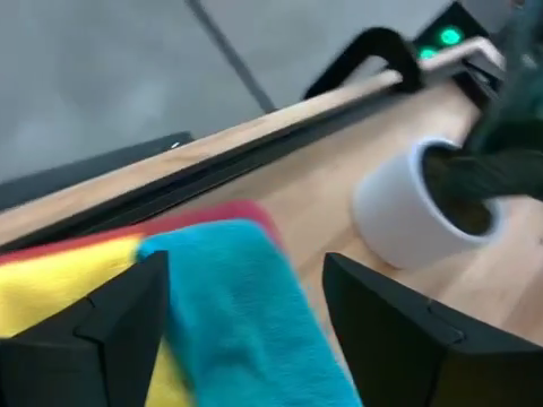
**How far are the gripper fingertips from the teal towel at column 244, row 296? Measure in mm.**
Straight-line range from the fingertips to the teal towel at column 244, row 296: 81 millimeters.

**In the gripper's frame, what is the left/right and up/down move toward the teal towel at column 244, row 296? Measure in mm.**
To center the teal towel at column 244, row 296 on the tool axis, the gripper moves 2 millimeters to the right and 51 millimeters down.

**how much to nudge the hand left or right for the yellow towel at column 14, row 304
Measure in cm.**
To be in line with the yellow towel at column 14, row 304, the fingertips should slide 9.5 centimeters to the left.

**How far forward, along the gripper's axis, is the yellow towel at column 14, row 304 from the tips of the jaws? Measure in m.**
Looking down the gripper's axis, the fingertips are behind the yellow towel at column 14, row 304 by 0.030 meters.

